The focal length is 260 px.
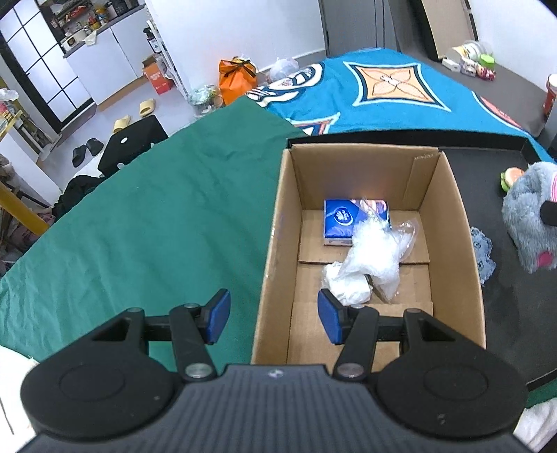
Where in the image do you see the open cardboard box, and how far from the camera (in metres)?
(275, 223), 0.195 metres

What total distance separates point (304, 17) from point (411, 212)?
156.4cm

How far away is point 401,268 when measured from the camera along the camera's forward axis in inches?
9.71

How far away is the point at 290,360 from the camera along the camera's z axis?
0.734 feet

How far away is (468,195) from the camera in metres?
0.27

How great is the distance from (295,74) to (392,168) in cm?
40.9

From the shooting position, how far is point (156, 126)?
3.391 feet

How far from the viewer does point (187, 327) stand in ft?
0.27

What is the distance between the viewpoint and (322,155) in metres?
0.24

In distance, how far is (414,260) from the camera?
0.24 metres

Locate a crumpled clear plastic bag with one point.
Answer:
(369, 258)

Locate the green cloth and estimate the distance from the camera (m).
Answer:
[157, 209], 0.388 m

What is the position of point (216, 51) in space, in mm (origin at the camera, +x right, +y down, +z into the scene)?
(-321, -1007, 1168)

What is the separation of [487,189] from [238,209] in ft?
1.17

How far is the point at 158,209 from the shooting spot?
1.269ft

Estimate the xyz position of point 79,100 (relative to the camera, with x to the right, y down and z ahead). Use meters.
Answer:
(-2.220, -1.497, 2.041)

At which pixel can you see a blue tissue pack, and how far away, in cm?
[343,218], 26.4 cm

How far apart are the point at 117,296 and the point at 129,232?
10.7cm

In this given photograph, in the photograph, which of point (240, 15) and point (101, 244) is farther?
point (240, 15)

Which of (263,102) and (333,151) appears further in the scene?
(263,102)

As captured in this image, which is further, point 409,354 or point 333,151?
point 333,151
